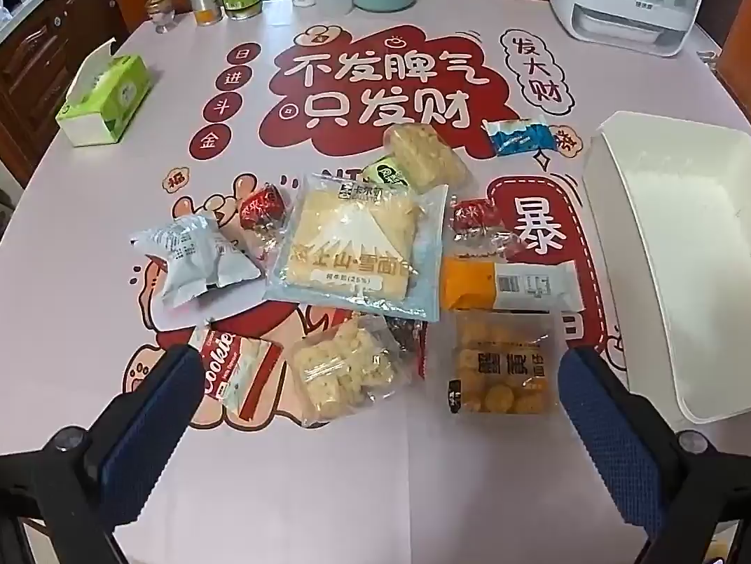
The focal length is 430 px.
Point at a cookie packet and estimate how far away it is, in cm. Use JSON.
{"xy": [346, 367], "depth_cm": 30.3}
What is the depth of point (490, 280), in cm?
34.0
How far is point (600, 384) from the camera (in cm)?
8.6
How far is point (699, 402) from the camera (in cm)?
29.1
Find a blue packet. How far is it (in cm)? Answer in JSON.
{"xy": [513, 136], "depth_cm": 45.8}
